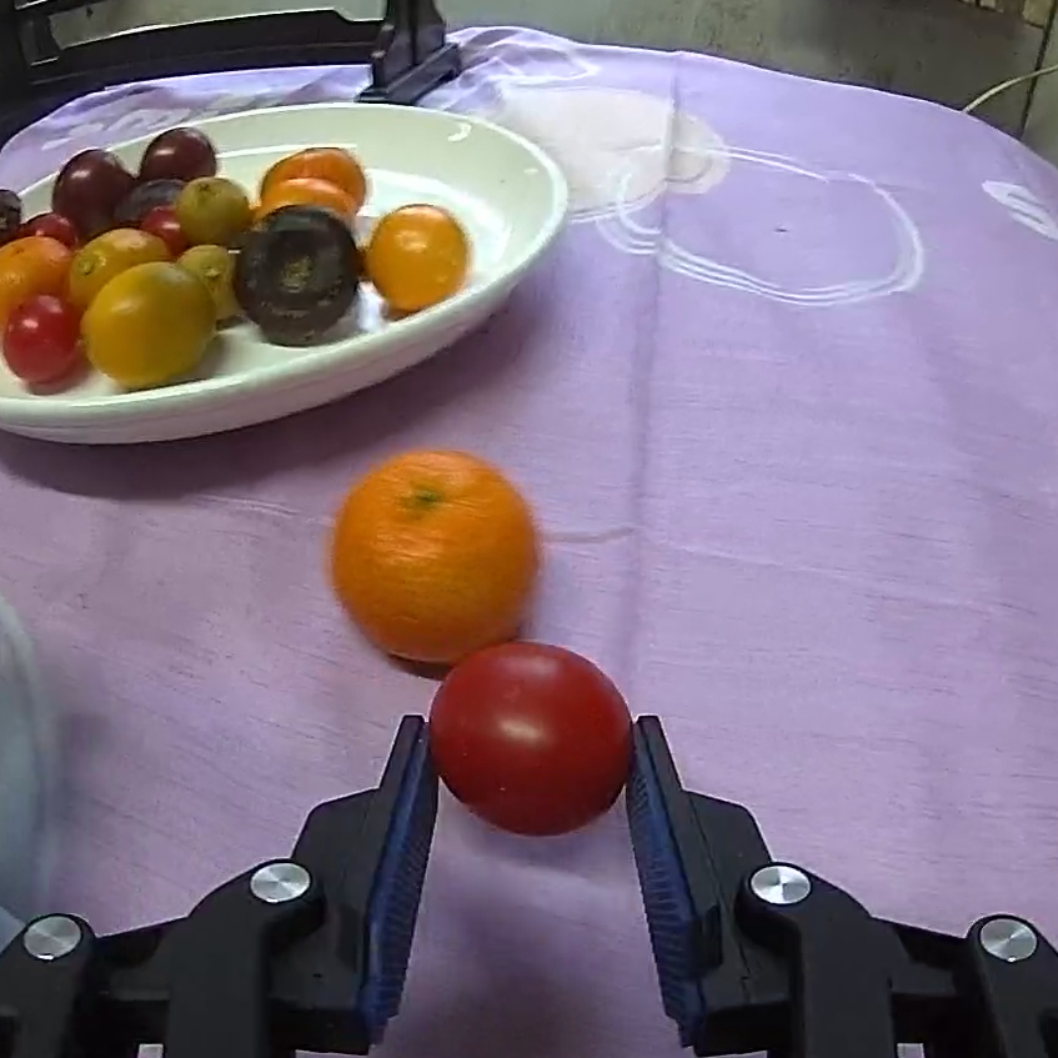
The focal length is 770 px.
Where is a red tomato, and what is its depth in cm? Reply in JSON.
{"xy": [531, 737], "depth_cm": 10.8}
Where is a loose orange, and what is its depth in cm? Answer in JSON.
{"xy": [434, 555], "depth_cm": 14.8}
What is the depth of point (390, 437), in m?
0.214
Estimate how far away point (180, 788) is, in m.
0.143
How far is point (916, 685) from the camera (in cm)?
15.9
